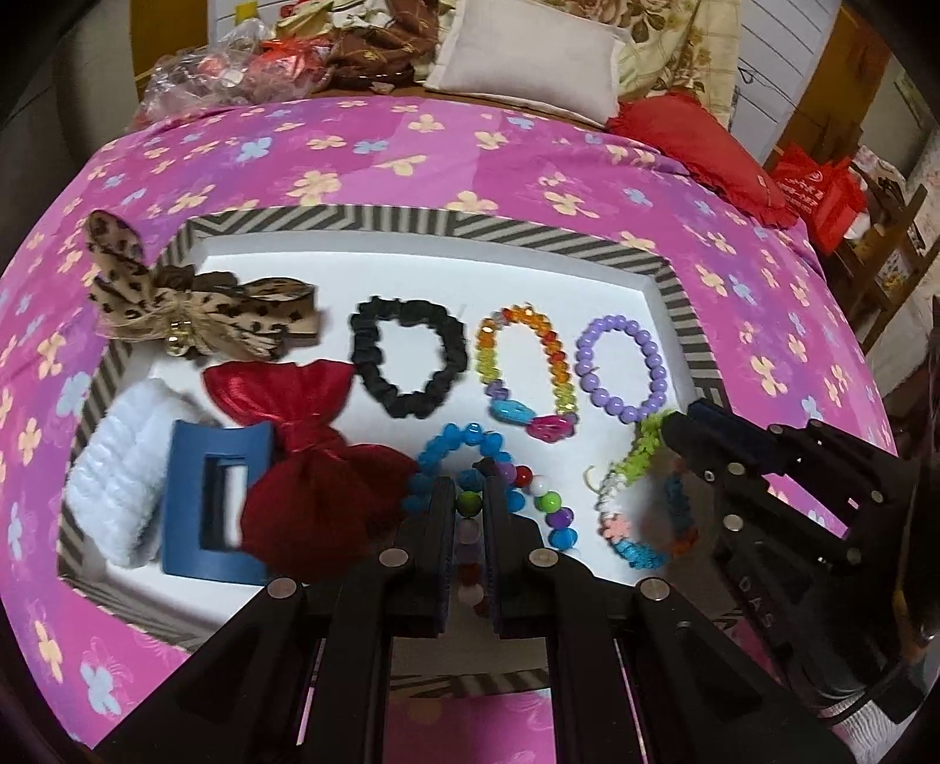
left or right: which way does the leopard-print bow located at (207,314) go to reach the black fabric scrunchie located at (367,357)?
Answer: right
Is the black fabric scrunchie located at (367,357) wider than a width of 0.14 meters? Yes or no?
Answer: no
